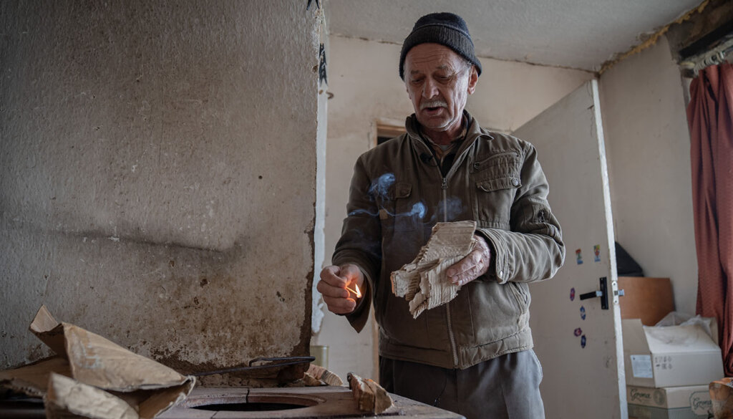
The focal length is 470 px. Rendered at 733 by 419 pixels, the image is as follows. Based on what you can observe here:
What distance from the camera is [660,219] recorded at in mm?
4359

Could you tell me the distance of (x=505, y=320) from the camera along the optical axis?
5.13 feet

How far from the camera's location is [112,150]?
1.48 m

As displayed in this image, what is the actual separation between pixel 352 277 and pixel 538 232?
2.22 feet

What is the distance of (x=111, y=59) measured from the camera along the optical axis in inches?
60.0

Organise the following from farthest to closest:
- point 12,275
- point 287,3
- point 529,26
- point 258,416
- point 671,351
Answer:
1. point 529,26
2. point 671,351
3. point 287,3
4. point 12,275
5. point 258,416

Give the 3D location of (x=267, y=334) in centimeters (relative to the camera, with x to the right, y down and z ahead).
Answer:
(-31, 39, 149)

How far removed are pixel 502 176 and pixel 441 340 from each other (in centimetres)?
62

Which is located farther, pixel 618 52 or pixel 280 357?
pixel 618 52

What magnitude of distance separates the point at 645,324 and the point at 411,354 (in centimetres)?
326

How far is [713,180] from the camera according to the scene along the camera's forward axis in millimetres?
3771

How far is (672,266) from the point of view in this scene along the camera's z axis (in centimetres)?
420

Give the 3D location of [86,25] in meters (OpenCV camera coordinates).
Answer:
(-0.90, -0.59, 1.52)

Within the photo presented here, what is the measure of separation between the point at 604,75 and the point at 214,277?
16.6ft

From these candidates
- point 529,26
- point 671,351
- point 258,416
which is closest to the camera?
point 258,416

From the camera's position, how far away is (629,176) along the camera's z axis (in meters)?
4.70

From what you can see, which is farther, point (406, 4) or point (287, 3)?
point (406, 4)

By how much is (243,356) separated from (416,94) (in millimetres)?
1116

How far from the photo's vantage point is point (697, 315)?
12.4 ft

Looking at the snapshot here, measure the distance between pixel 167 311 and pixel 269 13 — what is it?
1066 millimetres

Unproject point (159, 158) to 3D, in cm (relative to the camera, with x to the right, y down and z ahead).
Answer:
(-66, -16, 152)

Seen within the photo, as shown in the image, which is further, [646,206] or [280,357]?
[646,206]

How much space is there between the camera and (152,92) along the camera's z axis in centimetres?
155
